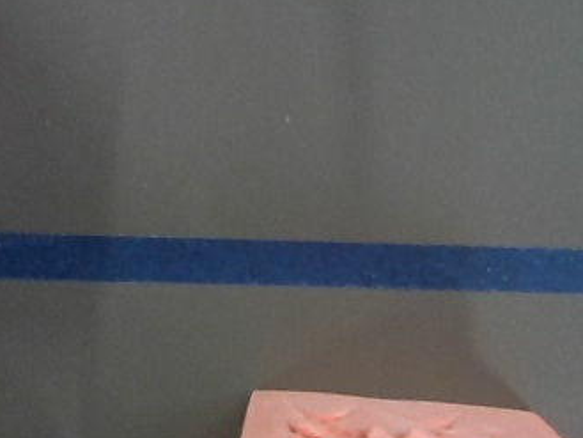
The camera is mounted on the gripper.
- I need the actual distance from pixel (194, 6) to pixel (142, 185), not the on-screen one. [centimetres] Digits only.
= 3.9
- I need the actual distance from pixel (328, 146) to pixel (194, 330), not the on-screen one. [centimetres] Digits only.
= 4.9
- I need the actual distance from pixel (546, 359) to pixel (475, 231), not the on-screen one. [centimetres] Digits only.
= 3.2
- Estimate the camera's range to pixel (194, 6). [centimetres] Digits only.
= 17.4
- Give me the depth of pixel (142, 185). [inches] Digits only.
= 6.9
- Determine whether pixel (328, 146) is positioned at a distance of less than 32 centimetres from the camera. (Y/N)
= Y
